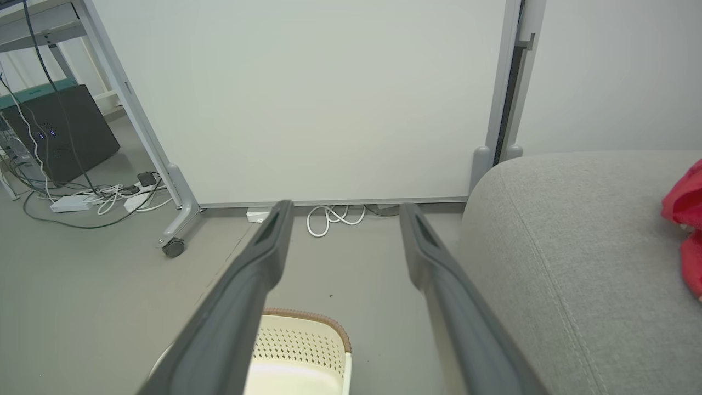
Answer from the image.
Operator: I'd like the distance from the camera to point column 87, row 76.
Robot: I'd say 1.915 meters.
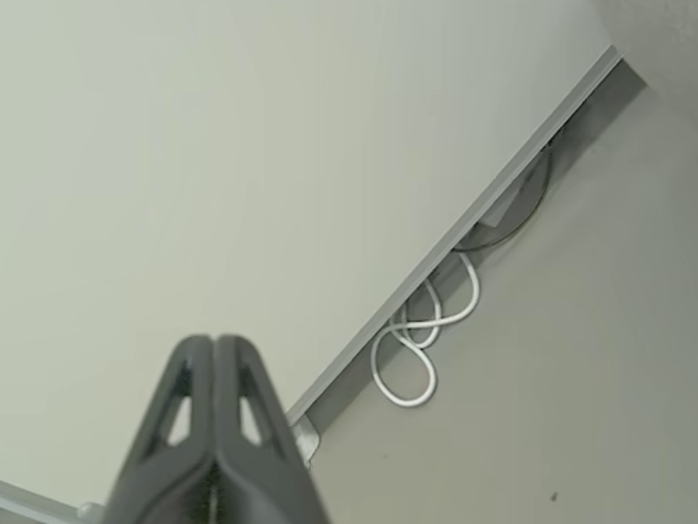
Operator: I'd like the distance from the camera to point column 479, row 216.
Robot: I'd say 0.843 meters.
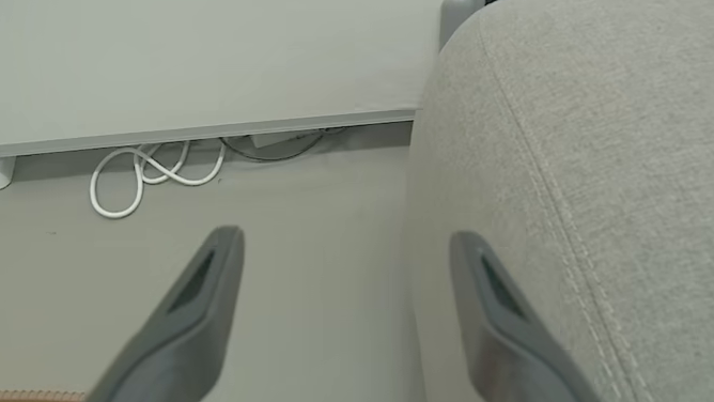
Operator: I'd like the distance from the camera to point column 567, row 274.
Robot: I'd say 0.201 meters.
